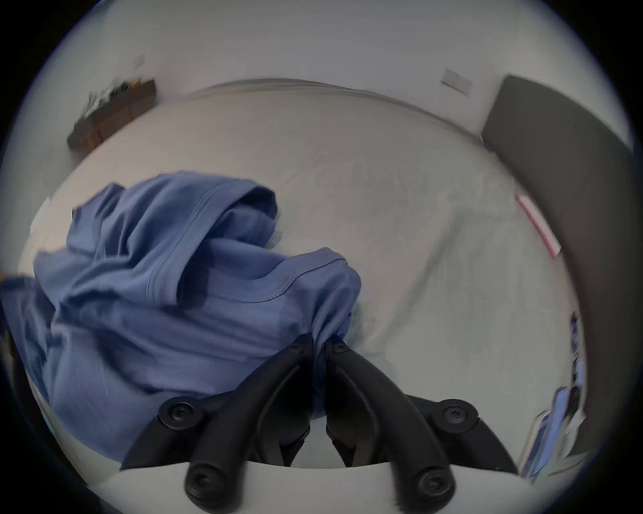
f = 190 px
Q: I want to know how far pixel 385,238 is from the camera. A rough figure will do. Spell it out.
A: Nineteen centimetres.
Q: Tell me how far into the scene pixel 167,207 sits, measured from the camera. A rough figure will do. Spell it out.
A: Twelve centimetres.
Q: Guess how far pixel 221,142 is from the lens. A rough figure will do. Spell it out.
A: Twenty-nine centimetres.
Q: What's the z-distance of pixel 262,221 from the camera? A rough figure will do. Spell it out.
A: Fifteen centimetres.
